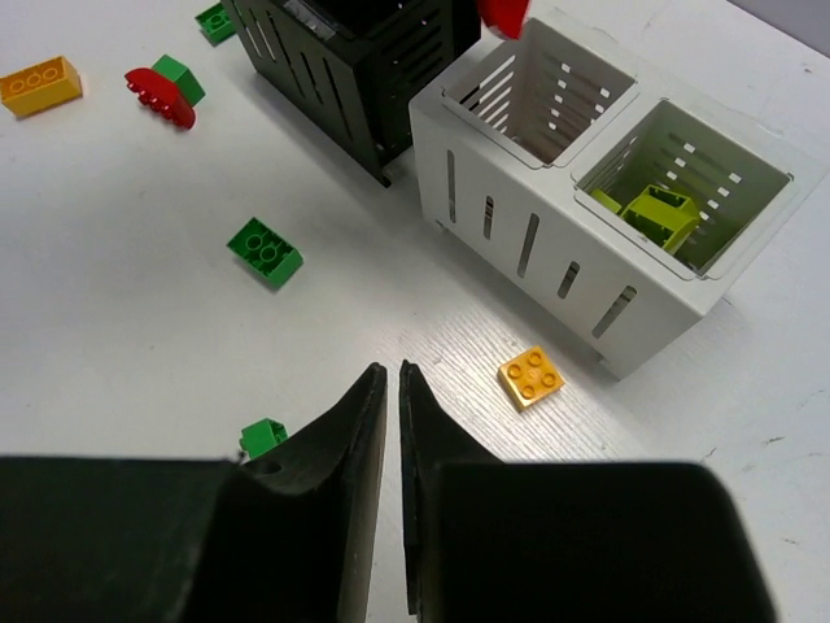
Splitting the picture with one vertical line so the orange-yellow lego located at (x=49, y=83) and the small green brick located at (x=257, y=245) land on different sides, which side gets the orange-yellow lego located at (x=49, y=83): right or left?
left

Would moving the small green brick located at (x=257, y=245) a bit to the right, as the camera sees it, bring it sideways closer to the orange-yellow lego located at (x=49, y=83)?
no

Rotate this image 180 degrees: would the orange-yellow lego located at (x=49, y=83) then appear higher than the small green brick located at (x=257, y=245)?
no

